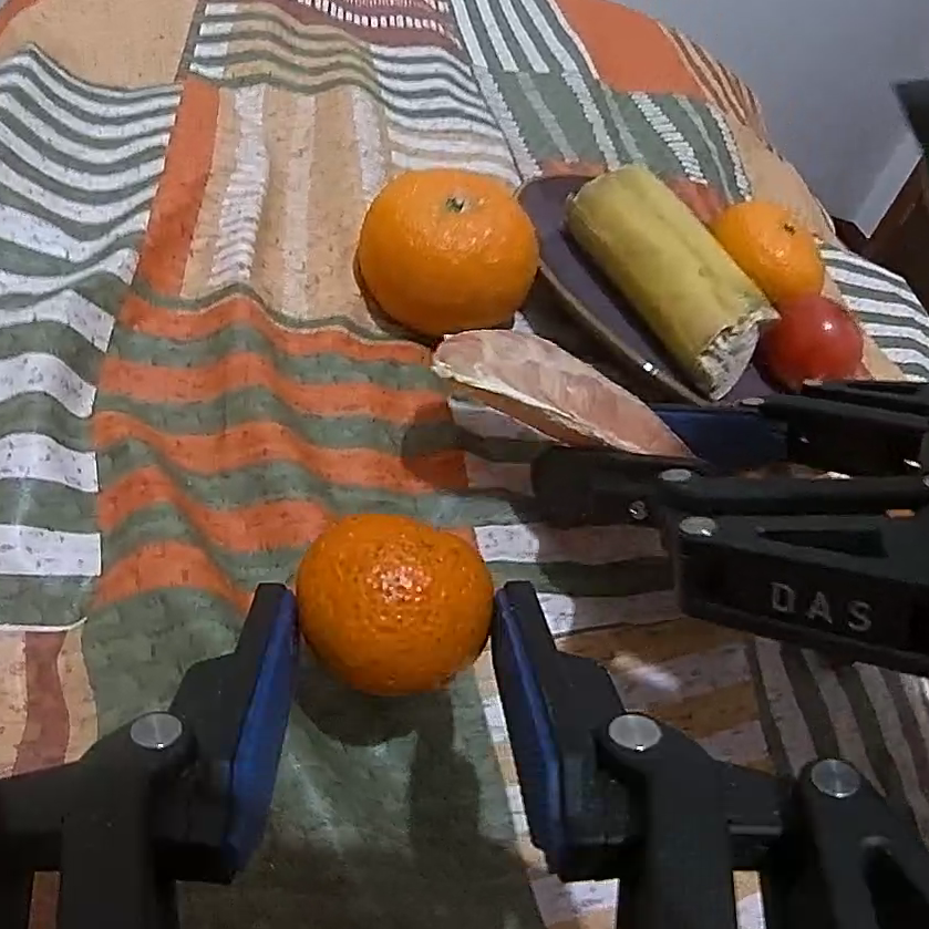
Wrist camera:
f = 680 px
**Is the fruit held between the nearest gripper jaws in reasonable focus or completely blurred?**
In reasonable focus

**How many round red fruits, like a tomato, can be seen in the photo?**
One

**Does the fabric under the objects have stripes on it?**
Yes, the fabric has many stripes.

**Judging by the image, how wide do you think the small mandarin at (394, 602) is, in centimeters?**
3.3

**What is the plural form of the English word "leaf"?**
The plural of "leaf" is "leaves".

